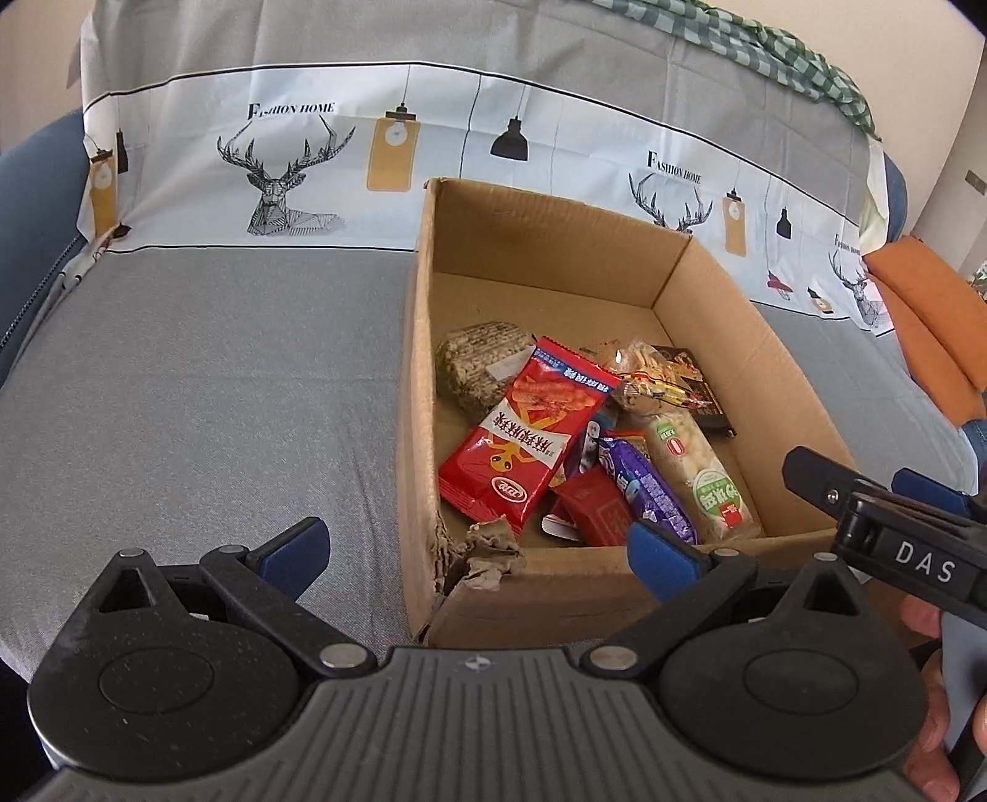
Question: The red snack packet at (498, 474) less wide than 20 millimeters?
A. Yes
B. No
Answer: B

Question: How far off is the red snack packet at (498, 474) from the cardboard box at (577, 274)?
A. 268 millimeters
B. 461 millimeters
Answer: A

Question: Order the red snack packet at (498, 474) and the cardboard box at (577, 274) by distance to the camera: which is closest?
A. the cardboard box
B. the red snack packet
Answer: B

